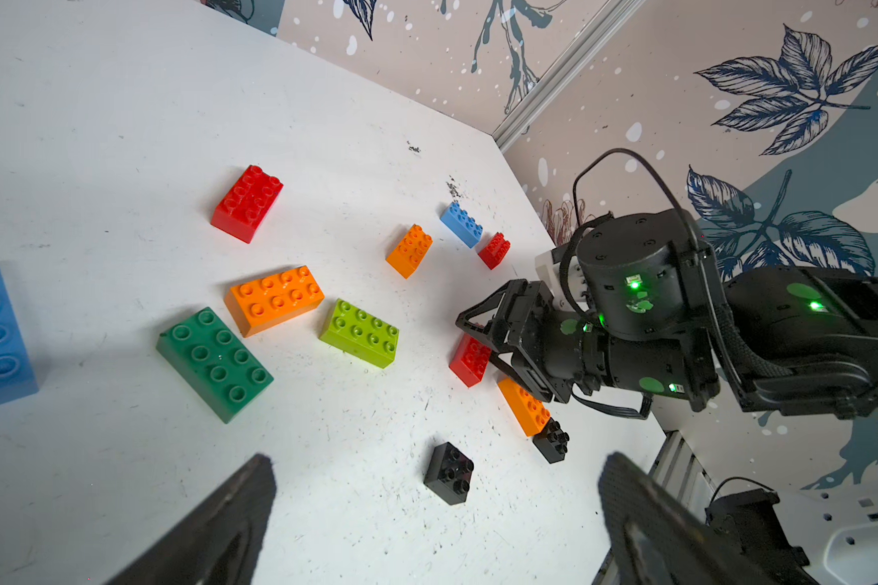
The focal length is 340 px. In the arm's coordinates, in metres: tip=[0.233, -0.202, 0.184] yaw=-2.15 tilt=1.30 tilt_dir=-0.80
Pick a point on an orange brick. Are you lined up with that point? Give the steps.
Orange brick: at (268, 301)
Spot straight below the gripper: (251, 545)
Gap right in the image ≈ -0.042 m (measured in the arm's xy plane; from this camera angle, the point appears right of the landing spot)
Gap up in the image ≈ 0.132 m
Image right, in the arm's axes = (cos(yaw), sin(yaw)) = (cos(-2.15), sin(-2.15)) = (-0.547, -0.837)
Image up, in the arm's axes = (-sin(yaw), cos(yaw)) = (0.837, -0.547)
Move = gap right × image right + gap up × image up = -0.042 × (-0.547, -0.837) + 0.132 × (0.837, -0.547) = (0.133, -0.037) m
Target = tip + move = (0.233, -0.202) + (0.133, -0.037) = (0.366, -0.239) m
Distance to move = √(0.133² + (-0.037)²) = 0.138 m
Lined up (within 0.02 m)? 0.138 ≥ 0.02, so no
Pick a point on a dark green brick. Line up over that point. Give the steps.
Dark green brick: at (198, 345)
Spot straight below the gripper: (251, 545)
Gap right in the image ≈ -0.069 m
Gap up in the image ≈ 0.087 m
Image right, in the arm's axes = (cos(yaw), sin(yaw)) = (cos(-2.15), sin(-2.15)) = (-0.547, -0.837)
Image up, in the arm's axes = (-sin(yaw), cos(yaw)) = (0.837, -0.547)
Move = gap right × image right + gap up × image up = -0.069 × (-0.547, -0.837) + 0.087 × (0.837, -0.547) = (0.111, 0.010) m
Target = tip + move = (0.233, -0.202) + (0.111, 0.010) = (0.344, -0.192) m
Distance to move = √(0.111² + 0.010²) = 0.111 m
Lined up to begin with (within 0.02 m)? 0.111 ≥ 0.02, so no
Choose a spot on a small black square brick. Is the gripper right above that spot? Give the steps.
Small black square brick: at (449, 468)
Spot straight below the gripper: (251, 545)
Gap right in the image ≈ 0.129 m
Gap up in the image ≈ 0.053 m
Image right, in the arm's axes = (cos(yaw), sin(yaw)) = (cos(-2.15), sin(-2.15)) = (-0.547, -0.837)
Image up, in the arm's axes = (-sin(yaw), cos(yaw)) = (0.837, -0.547)
Move = gap right × image right + gap up × image up = 0.129 × (-0.547, -0.837) + 0.053 × (0.837, -0.547) = (-0.026, -0.137) m
Target = tip + move = (0.233, -0.202) + (-0.026, -0.137) = (0.207, -0.339) m
Distance to move = √((-0.026)² + (-0.137)²) = 0.139 m
Lined up (within 0.02 m)? 0.139 ≥ 0.02, so no
